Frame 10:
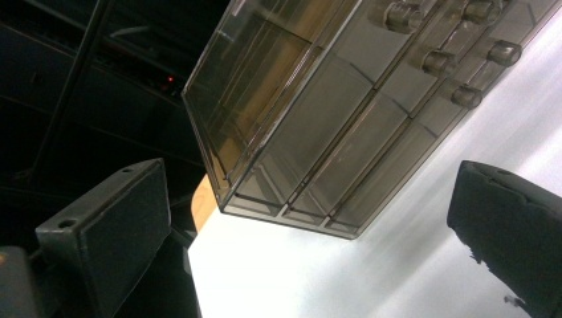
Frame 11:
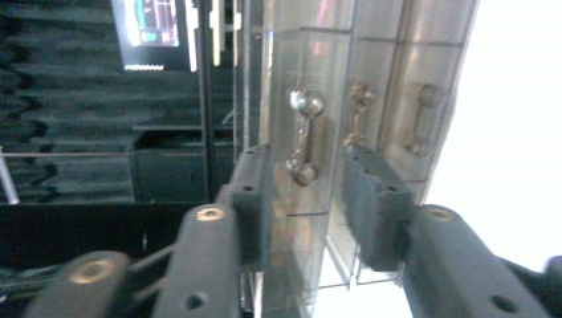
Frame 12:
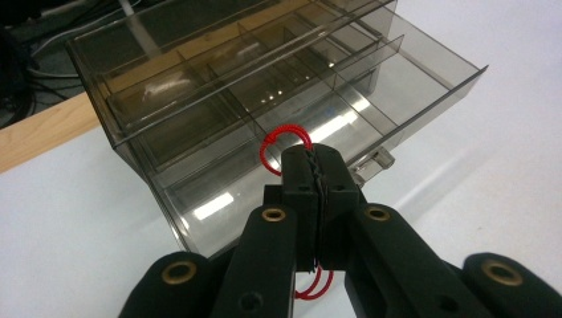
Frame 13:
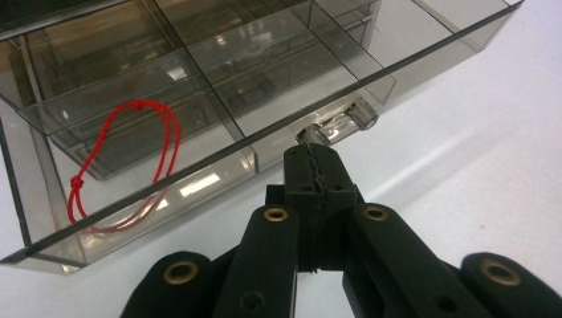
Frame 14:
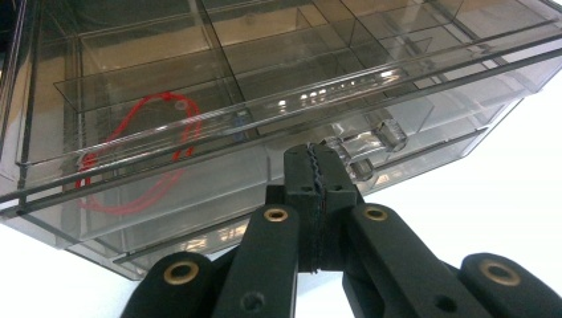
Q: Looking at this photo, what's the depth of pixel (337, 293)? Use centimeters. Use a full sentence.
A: Seen from the camera, pixel (337, 293) lies at a depth of 16.2 centimeters.
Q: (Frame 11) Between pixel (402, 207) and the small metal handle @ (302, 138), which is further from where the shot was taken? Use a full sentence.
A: Between the small metal handle @ (302, 138) and pixel (402, 207), the one lying at greater depth is the small metal handle @ (302, 138).
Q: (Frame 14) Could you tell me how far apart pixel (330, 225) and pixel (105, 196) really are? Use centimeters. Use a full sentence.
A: The distance from pixel (330, 225) to pixel (105, 196) is 7.5 centimeters.
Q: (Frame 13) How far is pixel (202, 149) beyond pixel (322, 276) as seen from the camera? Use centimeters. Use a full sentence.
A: How much farther pixel (202, 149) is than pixel (322, 276) from the camera: 4.3 centimeters.
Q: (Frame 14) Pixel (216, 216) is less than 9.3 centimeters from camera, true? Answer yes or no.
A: No.
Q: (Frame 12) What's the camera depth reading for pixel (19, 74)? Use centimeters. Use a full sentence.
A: Pixel (19, 74) is at a depth of 118.9 centimeters.
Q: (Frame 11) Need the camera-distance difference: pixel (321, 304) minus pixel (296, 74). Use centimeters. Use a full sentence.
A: From the camera, pixel (321, 304) is more distant than pixel (296, 74) by 6.7 centimeters.
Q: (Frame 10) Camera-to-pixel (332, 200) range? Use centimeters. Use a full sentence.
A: As far as I can tell, pixel (332, 200) is 15.9 centimeters from the camera.
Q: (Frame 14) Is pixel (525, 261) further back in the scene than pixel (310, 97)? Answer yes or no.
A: Yes.
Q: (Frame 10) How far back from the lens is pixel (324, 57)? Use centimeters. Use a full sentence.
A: Pixel (324, 57) lies at roughly 10.9 centimeters from the camera.
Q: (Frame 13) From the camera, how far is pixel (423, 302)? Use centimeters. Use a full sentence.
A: Pixel (423, 302) lies at roughly 4.8 centimeters from the camera.
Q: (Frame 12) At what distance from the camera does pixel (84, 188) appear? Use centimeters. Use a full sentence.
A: As far as I can tell, pixel (84, 188) is 27.2 centimeters from the camera.
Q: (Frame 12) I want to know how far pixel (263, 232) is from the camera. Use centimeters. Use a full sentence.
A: The camera is separated from pixel (263, 232) by 6.7 centimeters.
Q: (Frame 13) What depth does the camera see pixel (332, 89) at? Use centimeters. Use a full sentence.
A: The range from the camera to pixel (332, 89) is 23.4 centimeters.
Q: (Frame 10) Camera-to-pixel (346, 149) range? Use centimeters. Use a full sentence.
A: Along the camera's viewing axis, pixel (346, 149) is 14.2 centimeters out.
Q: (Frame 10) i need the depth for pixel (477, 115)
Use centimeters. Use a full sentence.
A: The distance from the camera to pixel (477, 115) is 15.8 centimeters.
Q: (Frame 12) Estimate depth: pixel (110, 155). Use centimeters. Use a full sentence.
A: The camera is separated from pixel (110, 155) by 29.1 centimeters.
